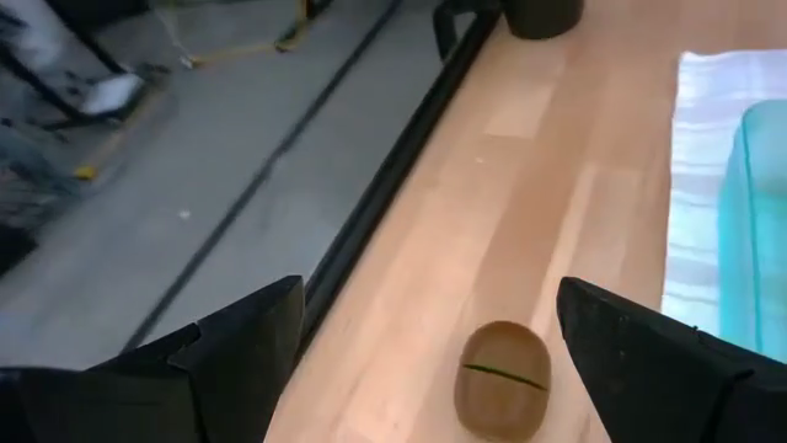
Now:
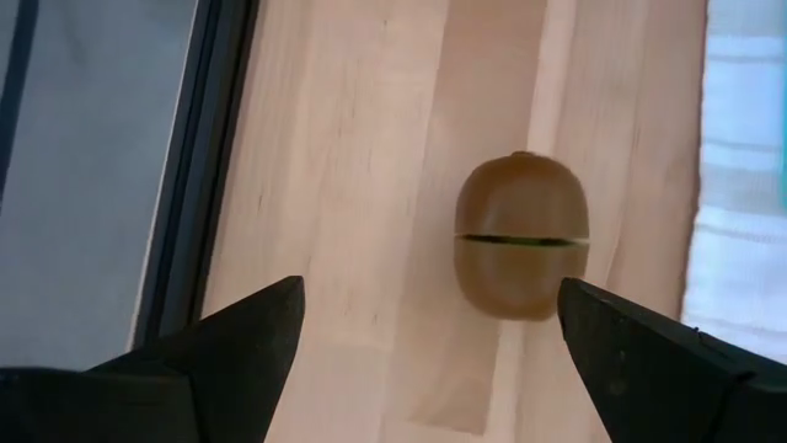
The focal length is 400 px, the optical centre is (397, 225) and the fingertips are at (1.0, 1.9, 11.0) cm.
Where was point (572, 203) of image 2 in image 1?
[538, 361]
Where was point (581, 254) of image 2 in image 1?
[541, 398]
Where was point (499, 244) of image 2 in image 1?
[485, 372]
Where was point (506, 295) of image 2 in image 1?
[485, 415]
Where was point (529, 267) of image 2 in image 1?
[503, 393]
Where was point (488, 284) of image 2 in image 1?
[473, 403]
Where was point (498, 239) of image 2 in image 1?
[484, 369]
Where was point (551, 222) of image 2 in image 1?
[523, 367]
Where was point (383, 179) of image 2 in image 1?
[428, 329]
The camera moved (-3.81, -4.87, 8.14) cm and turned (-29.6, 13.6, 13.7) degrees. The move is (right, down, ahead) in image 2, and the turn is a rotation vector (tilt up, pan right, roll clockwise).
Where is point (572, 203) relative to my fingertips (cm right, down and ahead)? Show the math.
Match in image 1: (538, 361)
Lens distortion: small
Corrected for the turn = (538, 361) rotated by (29.6, -13.6, -13.7) degrees = (437, 124)
Shift in x = 437 - 572 = -135 px
Pixels from centre = 437 - 397 = 40 px
Depth = (focal length · move right - pixels from centre · move ahead) / shift = (400 · (-3.81) - 40 · 8.14) / (-135) = (-1524 - 325.6) / (-135) = -1849.6 / (-135) = 13.7 cm
Right of the camera = (x - centre x) · depth / focal length = (572 - 397) · 13.7 / 400 = 6.0 cm
Down from the camera = (y - centre y) · depth / focal length = (203 - 225) · 13.7 / 400 = -0.8 cm
Offset = (right, down, depth) - fingertips = (6.0, -0.8, 13.7) - (1.0, 1.9, 11.0) = (5.0, -2.7, 2.7) cm
Between the fingers? no
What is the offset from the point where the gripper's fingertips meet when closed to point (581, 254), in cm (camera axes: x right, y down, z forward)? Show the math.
Match in image 1: (541, 398)
Lens distortion: small
Corrected for the turn = (541, 398) rotated by (29.6, -13.6, -13.7) degrees = (443, 156)
Shift in x = 443 - 581 = -138 px
Pixels from centre = 443 - 397 = 46 px
Depth = (focal length · move right - pixels from centre · move ahead) / shift = (400 · (-3.81) - 46 · 8.14) / (-138) = (-1524 - 374.44) / (-138) = -1898.44 / (-138) = 13.8 cm
Right of the camera = (x - centre x) · depth / focal length = (581 - 397) · 13.8 / 400 = 6.3 cm
Down from the camera = (y - centre y) · depth / focal length = (254 - 225) · 13.8 / 400 = 1.0 cm
Offset = (right, down, depth) - fingertips = (6.3, 1.0, 13.8) - (1.0, 1.9, 11.0) = (5.3, -0.9, 2.8) cm
Between the fingers? no
